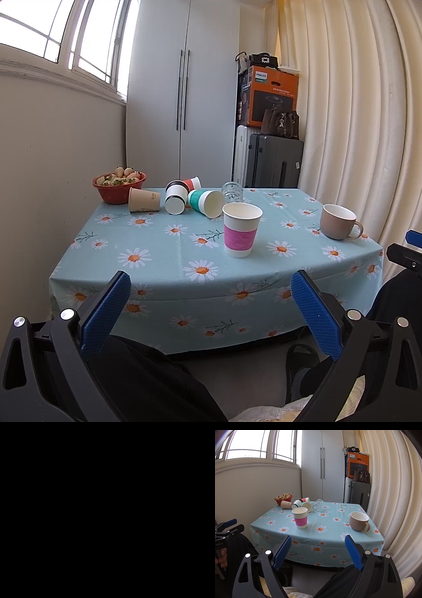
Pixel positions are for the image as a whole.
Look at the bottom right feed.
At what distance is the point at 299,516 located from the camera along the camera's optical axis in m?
0.347

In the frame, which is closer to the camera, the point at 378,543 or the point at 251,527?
the point at 378,543

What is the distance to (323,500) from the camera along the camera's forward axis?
191.8 cm

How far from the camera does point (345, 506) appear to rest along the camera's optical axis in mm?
650

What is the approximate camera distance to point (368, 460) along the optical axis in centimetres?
102.1

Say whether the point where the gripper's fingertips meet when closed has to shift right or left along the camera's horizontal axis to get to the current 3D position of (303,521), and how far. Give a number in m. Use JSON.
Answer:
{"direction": "left", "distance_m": 0.068}

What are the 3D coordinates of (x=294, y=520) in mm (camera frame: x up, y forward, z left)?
(-27, 464, 141)

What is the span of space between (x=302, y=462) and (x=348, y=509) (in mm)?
1652

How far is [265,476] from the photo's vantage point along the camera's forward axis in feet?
2.445

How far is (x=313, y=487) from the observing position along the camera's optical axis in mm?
1818

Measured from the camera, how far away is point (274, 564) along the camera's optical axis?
0.058 metres

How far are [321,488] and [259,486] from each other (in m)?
1.384

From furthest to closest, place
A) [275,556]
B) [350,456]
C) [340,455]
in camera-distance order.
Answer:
[340,455]
[350,456]
[275,556]

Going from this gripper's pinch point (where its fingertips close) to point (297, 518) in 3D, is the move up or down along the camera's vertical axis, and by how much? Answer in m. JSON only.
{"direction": "up", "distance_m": 0.025}

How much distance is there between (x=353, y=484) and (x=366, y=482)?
0.793 feet

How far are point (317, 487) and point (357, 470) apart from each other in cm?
99.5

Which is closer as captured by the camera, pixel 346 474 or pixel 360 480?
pixel 360 480

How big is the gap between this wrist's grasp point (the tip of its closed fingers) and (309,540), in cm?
21.5

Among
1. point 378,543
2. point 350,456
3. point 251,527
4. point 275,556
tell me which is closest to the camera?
point 275,556

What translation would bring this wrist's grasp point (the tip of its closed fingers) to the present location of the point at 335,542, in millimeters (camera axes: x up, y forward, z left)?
(-75, 182, -74)

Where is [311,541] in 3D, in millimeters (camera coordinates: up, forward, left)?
(-111, 330, 25)

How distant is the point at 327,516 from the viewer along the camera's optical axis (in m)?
0.497

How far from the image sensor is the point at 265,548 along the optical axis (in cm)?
42.8

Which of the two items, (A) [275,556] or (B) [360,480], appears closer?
(A) [275,556]

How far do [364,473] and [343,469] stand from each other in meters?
0.566

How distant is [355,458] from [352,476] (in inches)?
15.33

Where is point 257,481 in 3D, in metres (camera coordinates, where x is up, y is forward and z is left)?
(0.385, 0.639, 0.670)
